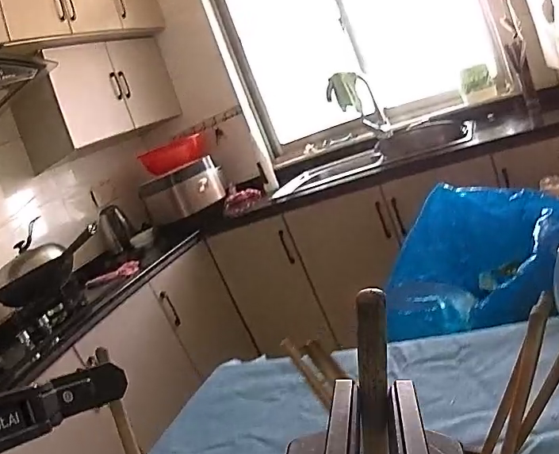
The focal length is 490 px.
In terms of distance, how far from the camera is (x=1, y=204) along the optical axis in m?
1.709

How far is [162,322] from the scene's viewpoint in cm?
158.7

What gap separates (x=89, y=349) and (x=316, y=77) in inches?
60.69

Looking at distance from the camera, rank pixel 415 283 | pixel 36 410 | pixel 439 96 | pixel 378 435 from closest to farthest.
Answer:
1. pixel 378 435
2. pixel 36 410
3. pixel 415 283
4. pixel 439 96

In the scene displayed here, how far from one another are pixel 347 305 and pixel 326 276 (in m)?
0.135

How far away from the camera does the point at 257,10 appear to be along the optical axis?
7.167ft

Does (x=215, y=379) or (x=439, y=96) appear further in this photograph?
(x=439, y=96)

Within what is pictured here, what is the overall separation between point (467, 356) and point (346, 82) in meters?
1.480

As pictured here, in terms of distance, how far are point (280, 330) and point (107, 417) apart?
840mm

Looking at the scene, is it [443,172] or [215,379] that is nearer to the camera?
[215,379]

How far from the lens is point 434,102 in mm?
1991

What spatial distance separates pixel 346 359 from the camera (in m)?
0.675

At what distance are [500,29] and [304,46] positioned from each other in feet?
2.911

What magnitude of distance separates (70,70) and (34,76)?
355 millimetres

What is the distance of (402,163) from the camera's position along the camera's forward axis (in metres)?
1.510

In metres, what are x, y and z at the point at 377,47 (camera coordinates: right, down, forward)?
(0.407, -0.801, 2.018)

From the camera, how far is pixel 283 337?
6.361 ft

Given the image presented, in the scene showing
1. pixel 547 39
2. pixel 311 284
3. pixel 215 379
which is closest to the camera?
pixel 215 379

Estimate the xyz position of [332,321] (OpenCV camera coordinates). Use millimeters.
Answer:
(198, 357, 1814)

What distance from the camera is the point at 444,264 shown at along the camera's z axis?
84.4 centimetres

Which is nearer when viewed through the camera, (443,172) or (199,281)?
(443,172)

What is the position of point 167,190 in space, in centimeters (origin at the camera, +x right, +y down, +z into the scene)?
(-43.0, -14.2, 183.2)

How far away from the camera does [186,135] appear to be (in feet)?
7.911
